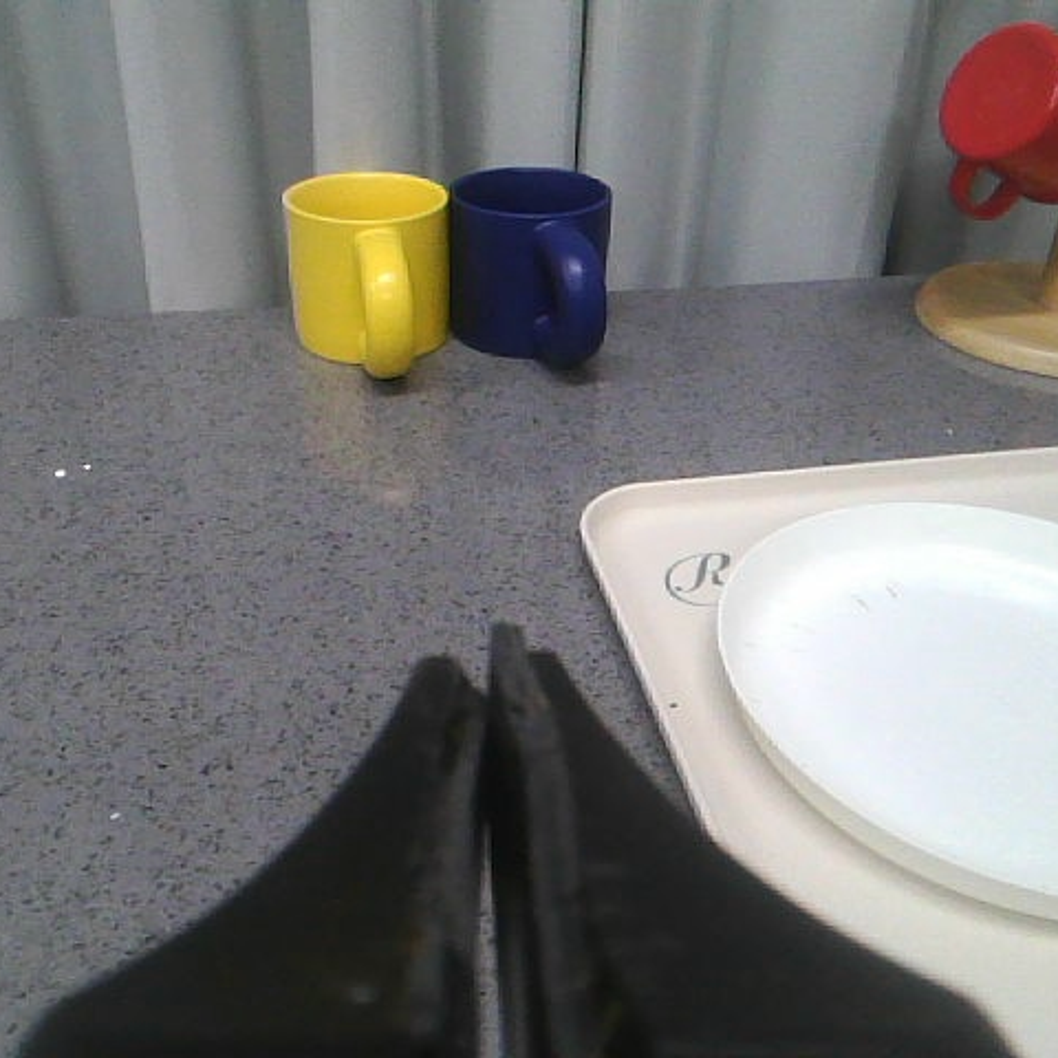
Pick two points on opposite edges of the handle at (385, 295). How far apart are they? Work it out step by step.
Actual size ≈ 7.5 cm
Edges: (381, 228), (390, 377)
Size in pixels = √((390 − 381)² + (377 − 228)²) = 149 px
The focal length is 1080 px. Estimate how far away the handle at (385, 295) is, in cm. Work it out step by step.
Distance = focal length × actual size ÷ size in pixels = 1080 × 7.5 ÷ 149 = 54.4 cm
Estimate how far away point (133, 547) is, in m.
0.438
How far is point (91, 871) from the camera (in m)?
0.305
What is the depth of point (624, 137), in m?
0.621
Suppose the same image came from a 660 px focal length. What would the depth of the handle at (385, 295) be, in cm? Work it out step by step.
Distance = focal length × actual size ÷ size in pixels = 660 × 7.5 ÷ 149 = 33.2 cm
